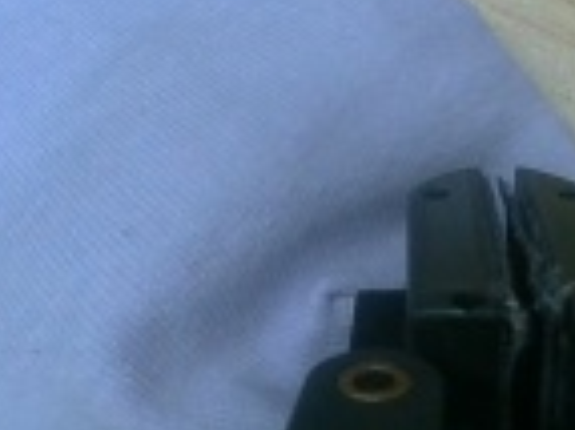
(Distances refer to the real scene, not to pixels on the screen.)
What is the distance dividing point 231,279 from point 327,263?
0.01 m

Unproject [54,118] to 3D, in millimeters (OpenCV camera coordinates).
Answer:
(-27, -11, 108)

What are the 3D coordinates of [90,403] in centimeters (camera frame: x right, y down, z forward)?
(-2.0, 2.0, 9.6)

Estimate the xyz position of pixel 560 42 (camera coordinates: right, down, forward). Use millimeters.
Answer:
(40, -26, 125)

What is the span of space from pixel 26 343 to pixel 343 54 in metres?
0.05

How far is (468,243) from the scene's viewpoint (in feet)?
0.27

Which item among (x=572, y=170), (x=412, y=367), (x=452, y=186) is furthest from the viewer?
(x=572, y=170)

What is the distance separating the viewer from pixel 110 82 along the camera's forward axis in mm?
109

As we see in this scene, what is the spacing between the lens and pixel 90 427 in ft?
0.32

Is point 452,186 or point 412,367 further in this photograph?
point 452,186

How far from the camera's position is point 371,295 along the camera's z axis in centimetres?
8.8

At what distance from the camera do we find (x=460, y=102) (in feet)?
0.33

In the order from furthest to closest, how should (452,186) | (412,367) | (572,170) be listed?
1. (572,170)
2. (452,186)
3. (412,367)

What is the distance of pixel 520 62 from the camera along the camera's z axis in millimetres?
124

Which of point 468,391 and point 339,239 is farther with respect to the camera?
point 339,239

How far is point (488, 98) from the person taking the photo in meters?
0.10

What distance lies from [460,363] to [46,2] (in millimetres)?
78

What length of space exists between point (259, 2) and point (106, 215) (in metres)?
0.03

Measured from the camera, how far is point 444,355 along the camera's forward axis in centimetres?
7.3

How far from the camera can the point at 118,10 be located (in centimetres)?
11.7

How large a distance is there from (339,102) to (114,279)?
3.2cm

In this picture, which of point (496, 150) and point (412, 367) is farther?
point (496, 150)
